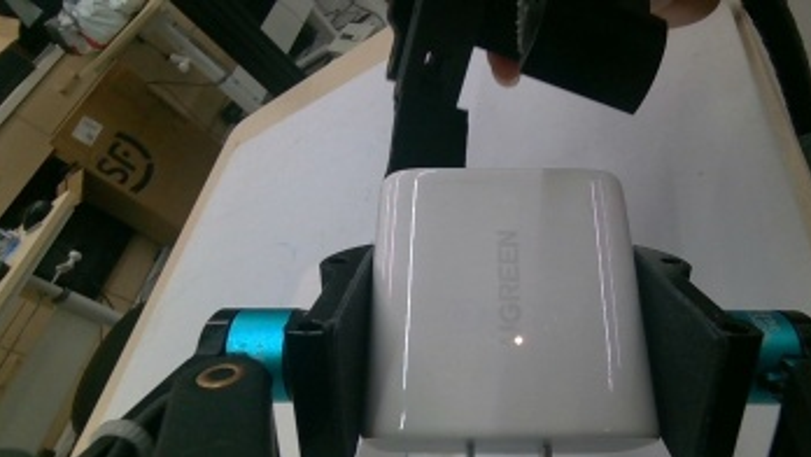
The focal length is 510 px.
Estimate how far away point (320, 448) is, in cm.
8.1
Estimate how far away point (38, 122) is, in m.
2.227
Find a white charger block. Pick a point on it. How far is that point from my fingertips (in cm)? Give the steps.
Where the fingertips would meet: pixel (497, 313), depth ≈ 11.4 cm
White charger block: pixel (511, 371), depth ≈ 8.8 cm
Forward = object depth − fingertip depth = 8.8 − 11.4 = -2.6 cm
Right of the fingertips ≈ 0.0 cm
Down from the fingertips ≈ 0.8 cm
Straight-line distance = √(forward² + right² + down²) = √((-2.6)² + 0.0² + 0.8²) = 2.7 cm
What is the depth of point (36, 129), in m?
2.216
